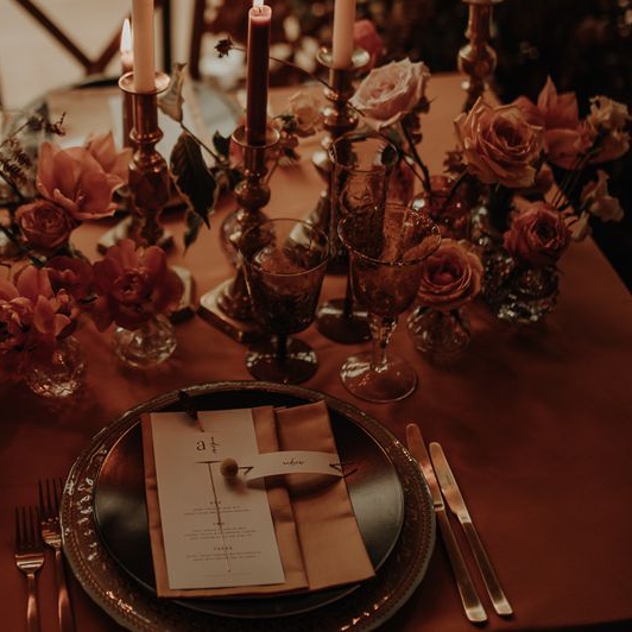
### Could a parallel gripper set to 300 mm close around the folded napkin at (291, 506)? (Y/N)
Y

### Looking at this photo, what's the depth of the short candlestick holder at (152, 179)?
157.8 cm

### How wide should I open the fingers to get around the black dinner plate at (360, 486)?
27.5 cm

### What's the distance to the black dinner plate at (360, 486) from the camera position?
144.2 cm

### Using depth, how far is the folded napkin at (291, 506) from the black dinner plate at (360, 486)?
6.6 cm

